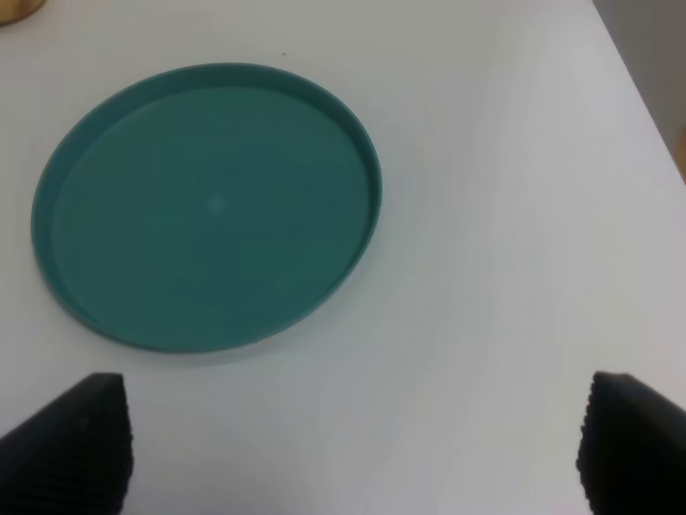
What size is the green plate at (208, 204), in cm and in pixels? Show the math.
True size ≈ 22.7 cm
Edges: (32, 235), (379, 180)
Size in pixels = √((379 − 32)² + (235 − 180)²) = 351 px
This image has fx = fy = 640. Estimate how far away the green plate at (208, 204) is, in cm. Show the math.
Distance from the camera = focal length × true size ÷ size in pixels = 640 × 22.7 ÷ 351 = 41.4 cm
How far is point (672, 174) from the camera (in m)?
0.437
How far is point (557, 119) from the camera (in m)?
0.466
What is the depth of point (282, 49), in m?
0.514
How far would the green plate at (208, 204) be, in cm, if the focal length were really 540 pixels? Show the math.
Distance from the camera = focal length × true size ÷ size in pixels = 540 × 22.7 ÷ 351 = 34.9 cm
